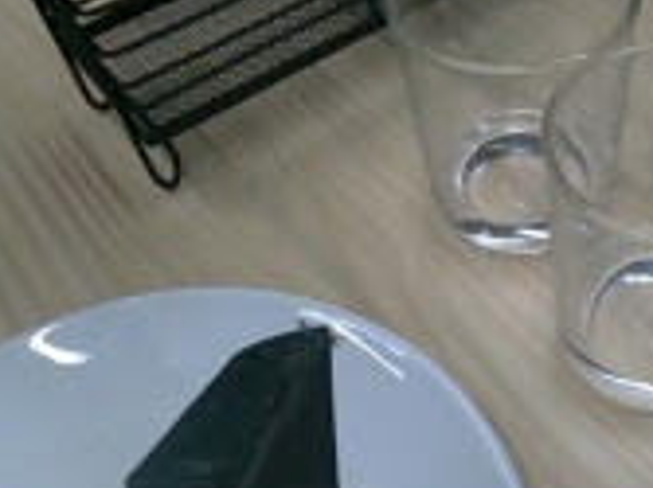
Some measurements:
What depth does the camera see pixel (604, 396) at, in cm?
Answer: Roughly 25 centimeters from the viewpoint.
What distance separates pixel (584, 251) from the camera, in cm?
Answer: That's 20 centimeters.
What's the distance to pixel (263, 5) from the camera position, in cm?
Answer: It's about 40 centimeters away.
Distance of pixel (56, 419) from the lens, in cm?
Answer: I'd estimate 27 centimeters.
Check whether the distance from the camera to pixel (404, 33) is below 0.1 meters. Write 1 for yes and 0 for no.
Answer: 0
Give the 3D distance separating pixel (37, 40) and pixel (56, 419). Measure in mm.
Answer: Around 215 millimeters, point to point.
